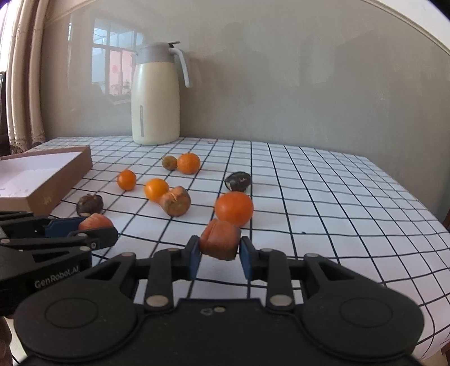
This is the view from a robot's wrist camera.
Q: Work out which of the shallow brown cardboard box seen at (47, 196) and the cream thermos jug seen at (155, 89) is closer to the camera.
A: shallow brown cardboard box
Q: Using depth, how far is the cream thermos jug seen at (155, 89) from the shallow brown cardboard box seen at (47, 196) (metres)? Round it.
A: 0.36
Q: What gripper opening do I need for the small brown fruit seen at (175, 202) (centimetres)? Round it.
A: 4
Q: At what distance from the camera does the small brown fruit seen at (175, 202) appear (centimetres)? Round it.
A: 24
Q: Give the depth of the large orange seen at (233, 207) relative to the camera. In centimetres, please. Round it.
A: 22
